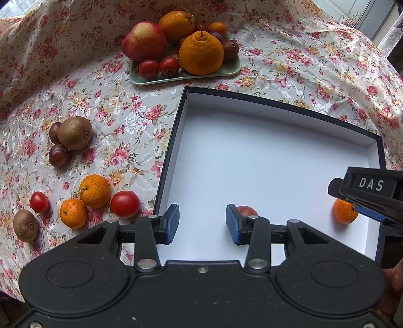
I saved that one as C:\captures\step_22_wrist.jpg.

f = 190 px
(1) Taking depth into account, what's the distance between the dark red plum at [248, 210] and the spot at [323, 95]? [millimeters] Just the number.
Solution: 235
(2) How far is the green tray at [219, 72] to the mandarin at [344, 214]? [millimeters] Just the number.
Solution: 272
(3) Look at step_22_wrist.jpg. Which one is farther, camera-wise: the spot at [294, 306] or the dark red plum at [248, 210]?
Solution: dark red plum at [248, 210]
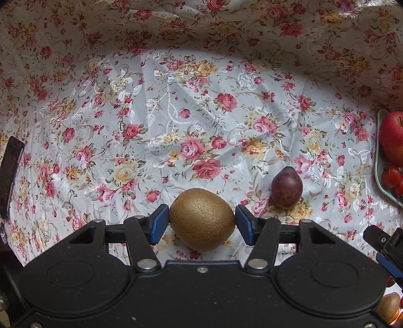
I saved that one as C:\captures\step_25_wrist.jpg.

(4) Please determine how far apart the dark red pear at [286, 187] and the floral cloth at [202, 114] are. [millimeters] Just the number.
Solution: 123
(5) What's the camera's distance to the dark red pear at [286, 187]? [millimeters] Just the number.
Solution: 166
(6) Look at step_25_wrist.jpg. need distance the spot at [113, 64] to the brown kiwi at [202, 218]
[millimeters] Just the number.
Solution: 274
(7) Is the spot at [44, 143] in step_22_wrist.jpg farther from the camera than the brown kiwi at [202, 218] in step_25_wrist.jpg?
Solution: yes
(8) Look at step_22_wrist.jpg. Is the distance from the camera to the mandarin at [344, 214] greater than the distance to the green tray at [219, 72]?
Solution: no
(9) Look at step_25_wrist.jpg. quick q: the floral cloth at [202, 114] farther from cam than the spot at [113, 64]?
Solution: no
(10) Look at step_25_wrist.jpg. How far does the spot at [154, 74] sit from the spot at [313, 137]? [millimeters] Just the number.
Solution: 225
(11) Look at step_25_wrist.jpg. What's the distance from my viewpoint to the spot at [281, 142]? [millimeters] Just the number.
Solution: 202
